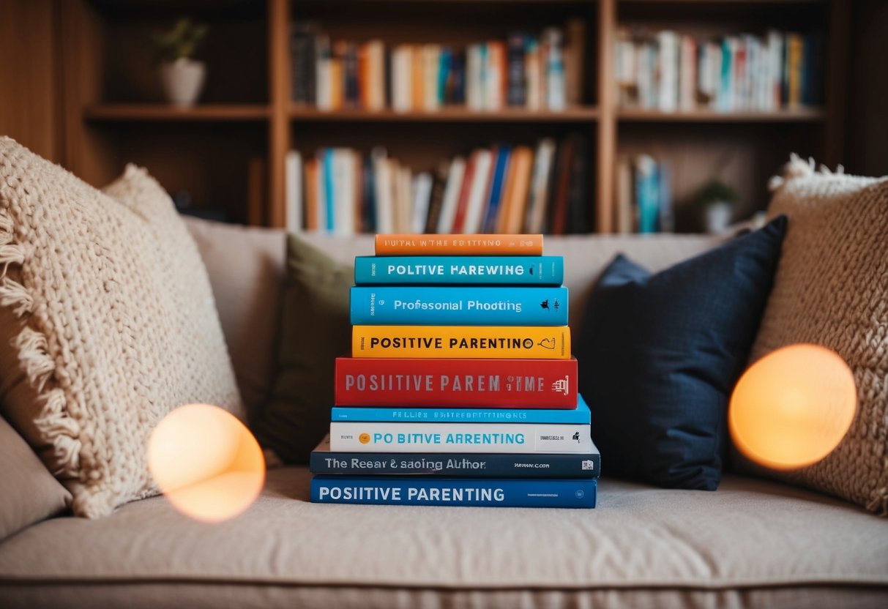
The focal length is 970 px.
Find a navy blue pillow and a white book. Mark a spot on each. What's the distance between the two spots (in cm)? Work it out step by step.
Navy blue pillow: at (673, 357), depth ~ 88.3 cm
White book: at (458, 437), depth ~ 80.5 cm
Offset in the image plane ~ 20.7 cm
Depth offset = 88.3 - 80.5 = 7.8 cm
Total distance = sqrt(offset in the image plane**2 + depth offset**2) = sqrt(20.7**2 + 7.8**2) = 22.1 cm
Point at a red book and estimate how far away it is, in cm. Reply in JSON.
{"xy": [457, 383], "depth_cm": 81.0}
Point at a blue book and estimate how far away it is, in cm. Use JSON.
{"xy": [455, 465], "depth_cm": 80.3}
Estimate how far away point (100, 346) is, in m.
0.778
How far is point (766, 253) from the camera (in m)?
0.914
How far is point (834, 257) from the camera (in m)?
0.854
